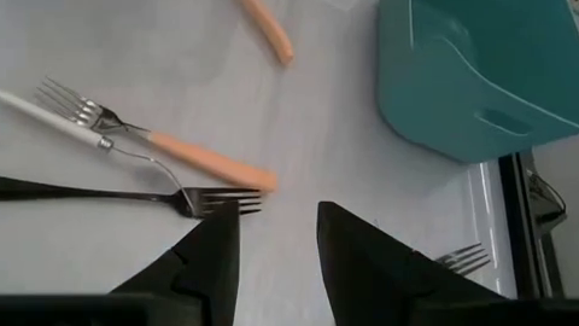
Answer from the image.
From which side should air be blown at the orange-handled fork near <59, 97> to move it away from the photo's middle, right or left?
Right
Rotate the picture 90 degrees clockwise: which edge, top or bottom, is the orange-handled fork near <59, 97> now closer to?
Top
